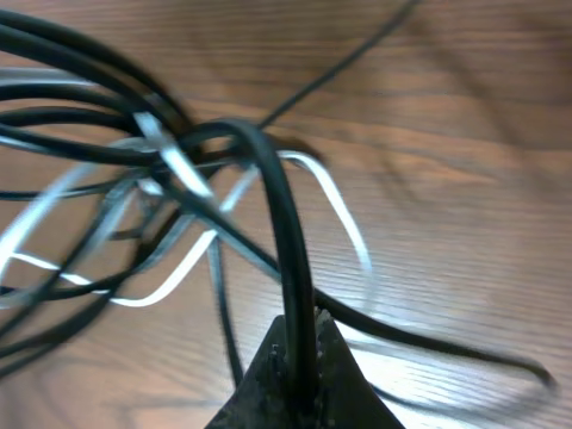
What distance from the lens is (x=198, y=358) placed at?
30.1cm

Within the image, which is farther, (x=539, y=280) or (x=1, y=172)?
(x=1, y=172)

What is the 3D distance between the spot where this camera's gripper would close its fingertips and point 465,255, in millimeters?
171

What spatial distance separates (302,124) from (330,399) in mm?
229

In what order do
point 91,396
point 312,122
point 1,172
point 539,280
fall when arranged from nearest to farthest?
1. point 539,280
2. point 312,122
3. point 91,396
4. point 1,172

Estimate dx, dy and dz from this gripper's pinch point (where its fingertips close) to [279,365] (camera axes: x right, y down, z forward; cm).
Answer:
(-0.3, -0.6, -2.2)

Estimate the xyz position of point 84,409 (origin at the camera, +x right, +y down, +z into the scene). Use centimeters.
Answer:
(-18.1, 17.5, 34.8)

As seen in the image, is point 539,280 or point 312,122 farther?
point 312,122

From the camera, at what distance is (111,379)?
33.6 cm

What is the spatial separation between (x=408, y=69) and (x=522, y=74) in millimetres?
64

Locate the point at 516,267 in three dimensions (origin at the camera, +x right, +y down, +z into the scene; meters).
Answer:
(0.132, 0.030, 0.218)

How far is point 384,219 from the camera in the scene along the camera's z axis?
24.7 cm

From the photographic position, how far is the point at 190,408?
0.303m

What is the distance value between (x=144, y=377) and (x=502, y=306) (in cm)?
27.4

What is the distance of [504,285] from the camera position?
0.722 ft

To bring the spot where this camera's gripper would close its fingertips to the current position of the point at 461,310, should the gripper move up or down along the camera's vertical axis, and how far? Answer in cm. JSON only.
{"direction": "down", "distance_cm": 2.3}

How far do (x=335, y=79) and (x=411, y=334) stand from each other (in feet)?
0.570

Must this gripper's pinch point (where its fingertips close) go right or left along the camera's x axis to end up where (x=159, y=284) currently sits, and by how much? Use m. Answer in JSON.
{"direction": "left", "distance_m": 0.105}

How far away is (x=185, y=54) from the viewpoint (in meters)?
0.310

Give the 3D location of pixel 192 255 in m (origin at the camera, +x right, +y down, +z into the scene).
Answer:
(-0.073, 0.032, 0.304)

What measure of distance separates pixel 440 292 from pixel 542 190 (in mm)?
82

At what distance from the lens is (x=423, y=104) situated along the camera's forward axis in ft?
0.783

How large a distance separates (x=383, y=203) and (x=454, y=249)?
0.168 feet

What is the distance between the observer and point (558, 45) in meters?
0.211

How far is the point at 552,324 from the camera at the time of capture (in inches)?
8.29

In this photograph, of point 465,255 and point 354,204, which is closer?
point 465,255

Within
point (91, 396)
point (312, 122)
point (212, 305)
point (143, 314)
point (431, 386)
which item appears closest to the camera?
point (431, 386)
